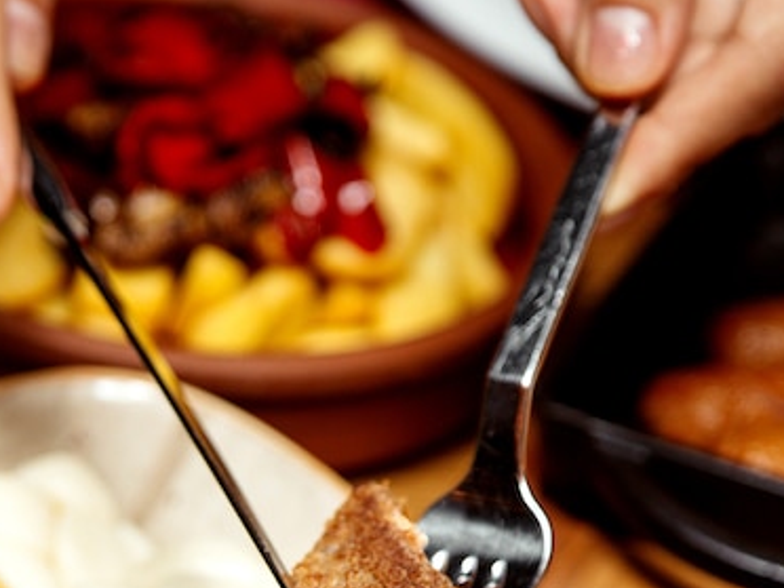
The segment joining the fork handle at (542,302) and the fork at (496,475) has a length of 4.5 centimeters.
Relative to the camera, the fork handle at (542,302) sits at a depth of 58.7 centimeters.
